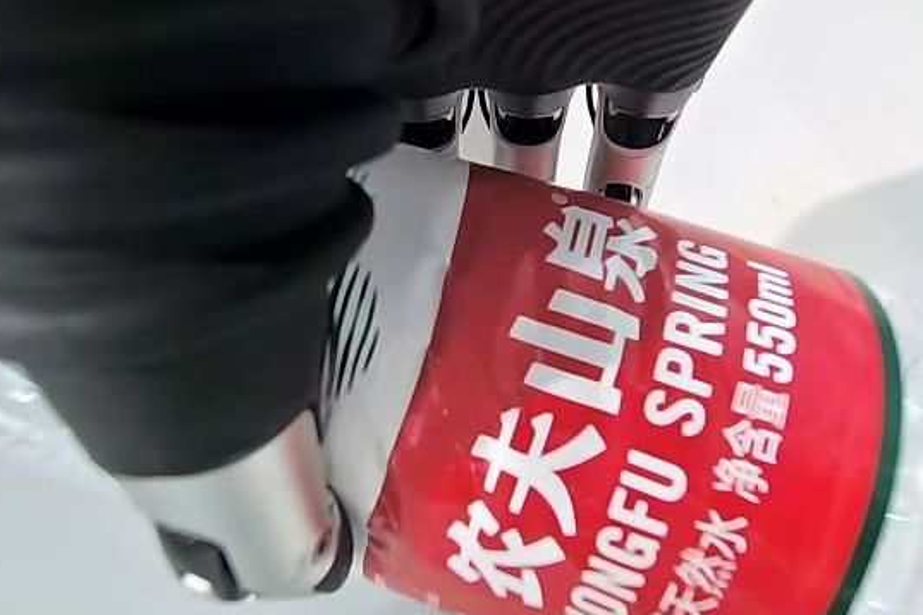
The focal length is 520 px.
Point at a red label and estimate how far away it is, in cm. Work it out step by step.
Pixel: (636, 459)
Opposite edges: (420, 378), (866, 507)
Span in pixels = √((866 − 420)² + (507 − 378)²) = 464 px
Physical span ≈ 7.7 cm
Distance = focal length × physical span / span in pixels = 520 × 7.7 / 464 = 8.6 cm
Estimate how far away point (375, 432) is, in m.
0.089
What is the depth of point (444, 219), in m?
0.094
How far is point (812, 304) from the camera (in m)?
0.093
